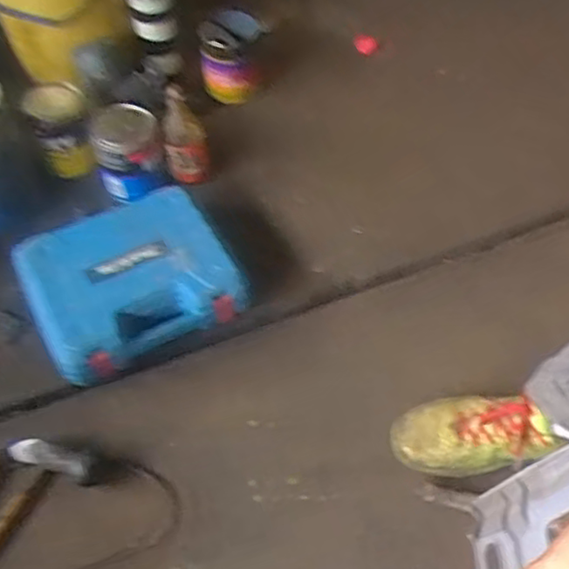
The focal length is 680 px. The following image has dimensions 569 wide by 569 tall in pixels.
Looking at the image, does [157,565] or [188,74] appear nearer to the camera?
[157,565]

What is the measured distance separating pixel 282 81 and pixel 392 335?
0.572 meters

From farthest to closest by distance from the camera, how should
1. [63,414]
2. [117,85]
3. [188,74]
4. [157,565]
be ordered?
[188,74] > [117,85] > [63,414] > [157,565]

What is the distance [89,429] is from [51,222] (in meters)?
0.382

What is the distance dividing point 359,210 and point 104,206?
48.6 cm

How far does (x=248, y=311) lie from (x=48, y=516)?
36.9 centimetres

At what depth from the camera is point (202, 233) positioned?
102.0cm

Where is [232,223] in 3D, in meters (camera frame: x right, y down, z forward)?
(-0.083, -0.097, 1.101)

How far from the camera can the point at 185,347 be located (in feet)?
3.174

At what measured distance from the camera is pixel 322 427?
916mm

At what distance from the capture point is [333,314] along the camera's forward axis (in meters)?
1.002

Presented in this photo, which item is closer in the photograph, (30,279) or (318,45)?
(30,279)

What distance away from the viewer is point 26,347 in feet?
3.240

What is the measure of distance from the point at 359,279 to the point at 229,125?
0.381 m

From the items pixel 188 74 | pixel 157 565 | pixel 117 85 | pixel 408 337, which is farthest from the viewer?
pixel 188 74

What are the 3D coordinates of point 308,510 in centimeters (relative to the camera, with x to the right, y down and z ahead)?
(3.0, 28.3, 85.1)

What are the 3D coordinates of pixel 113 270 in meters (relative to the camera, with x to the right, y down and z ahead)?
(-0.239, -0.019, 0.958)

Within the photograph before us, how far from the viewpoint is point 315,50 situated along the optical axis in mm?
1388

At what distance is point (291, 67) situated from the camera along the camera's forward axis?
4.348 feet

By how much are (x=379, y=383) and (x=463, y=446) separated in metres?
0.158

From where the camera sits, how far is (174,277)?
0.951 metres

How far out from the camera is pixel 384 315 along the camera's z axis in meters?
1.012
